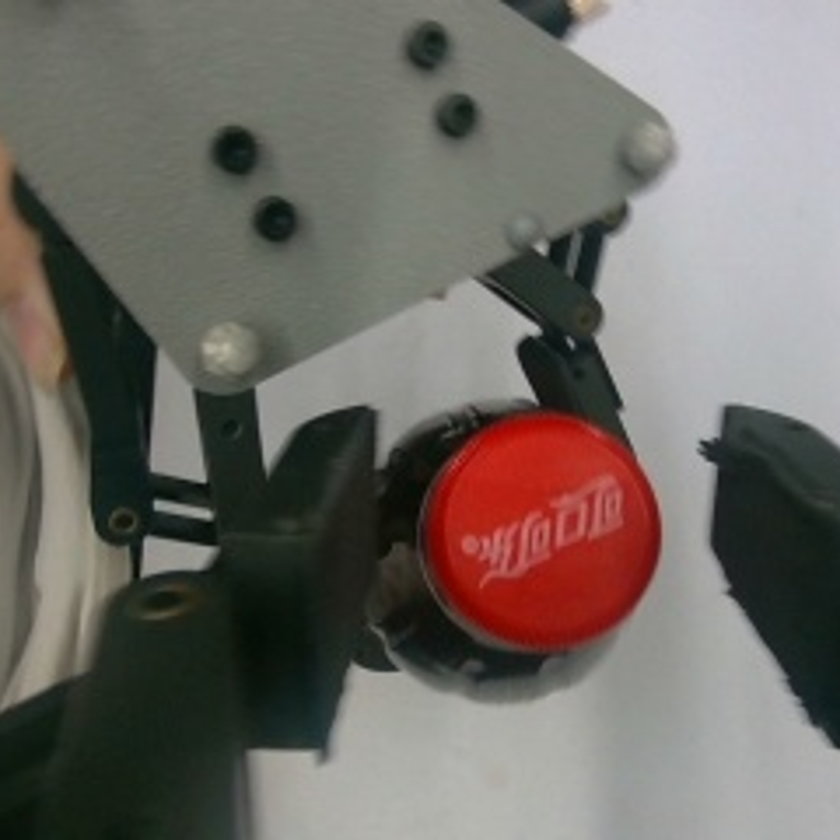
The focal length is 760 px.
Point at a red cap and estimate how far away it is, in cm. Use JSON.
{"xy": [540, 530], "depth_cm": 10.5}
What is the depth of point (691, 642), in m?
0.29
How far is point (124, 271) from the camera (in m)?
0.07
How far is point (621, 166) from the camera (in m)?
0.09
